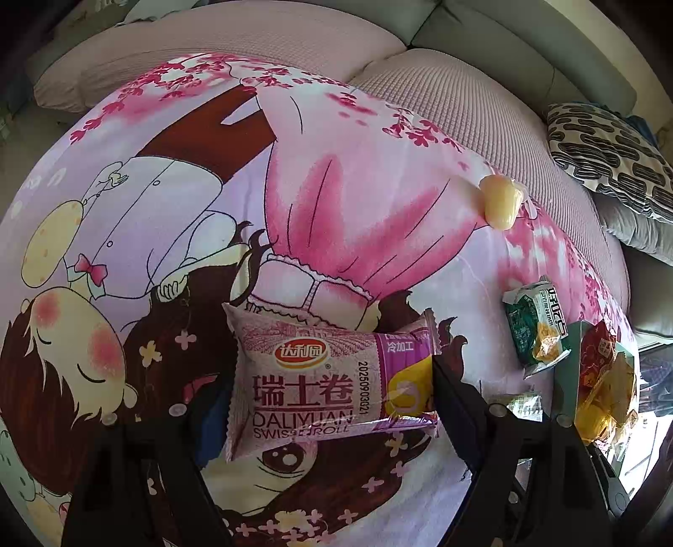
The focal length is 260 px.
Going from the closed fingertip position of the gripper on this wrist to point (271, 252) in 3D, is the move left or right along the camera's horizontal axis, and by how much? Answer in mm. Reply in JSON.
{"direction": "left", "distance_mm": 32}

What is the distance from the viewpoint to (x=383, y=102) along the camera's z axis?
218 mm

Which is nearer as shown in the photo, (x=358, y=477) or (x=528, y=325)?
(x=358, y=477)

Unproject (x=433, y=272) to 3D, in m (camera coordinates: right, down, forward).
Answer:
(0.062, -0.011, 0.155)

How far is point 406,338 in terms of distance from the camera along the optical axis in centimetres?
10.0

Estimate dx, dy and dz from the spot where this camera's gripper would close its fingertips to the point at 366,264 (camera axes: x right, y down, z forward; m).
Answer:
(0.017, -0.049, 0.013)

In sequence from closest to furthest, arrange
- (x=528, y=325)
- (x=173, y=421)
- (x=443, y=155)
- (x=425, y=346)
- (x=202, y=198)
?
(x=173, y=421) → (x=425, y=346) → (x=202, y=198) → (x=528, y=325) → (x=443, y=155)

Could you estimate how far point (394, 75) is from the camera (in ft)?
0.896

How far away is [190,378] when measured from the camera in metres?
0.105

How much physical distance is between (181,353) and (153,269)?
44mm

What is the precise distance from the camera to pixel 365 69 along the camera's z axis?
0.301 m

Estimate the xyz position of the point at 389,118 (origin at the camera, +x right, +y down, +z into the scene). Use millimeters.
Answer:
(50, -160, 200)

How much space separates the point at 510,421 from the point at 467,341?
0.089 metres

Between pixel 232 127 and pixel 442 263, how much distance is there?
172mm

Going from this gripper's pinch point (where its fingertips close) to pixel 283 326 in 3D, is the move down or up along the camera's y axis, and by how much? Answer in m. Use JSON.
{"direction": "up", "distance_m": 0.021}

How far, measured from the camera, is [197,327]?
0.111 m

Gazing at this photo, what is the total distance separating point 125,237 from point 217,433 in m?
0.111

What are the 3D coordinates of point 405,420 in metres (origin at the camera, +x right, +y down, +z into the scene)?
(0.028, 0.052, 0.091)

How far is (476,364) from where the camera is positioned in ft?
0.466

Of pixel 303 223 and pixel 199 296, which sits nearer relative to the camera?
pixel 199 296

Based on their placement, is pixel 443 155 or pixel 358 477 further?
pixel 443 155

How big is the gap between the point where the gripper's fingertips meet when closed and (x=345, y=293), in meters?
0.034

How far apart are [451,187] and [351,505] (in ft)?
0.765

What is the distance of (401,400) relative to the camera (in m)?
0.090

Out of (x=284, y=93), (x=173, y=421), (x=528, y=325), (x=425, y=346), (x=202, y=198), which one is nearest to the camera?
(x=173, y=421)

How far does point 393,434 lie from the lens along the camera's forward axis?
0.118m

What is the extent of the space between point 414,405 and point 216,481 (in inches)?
4.03
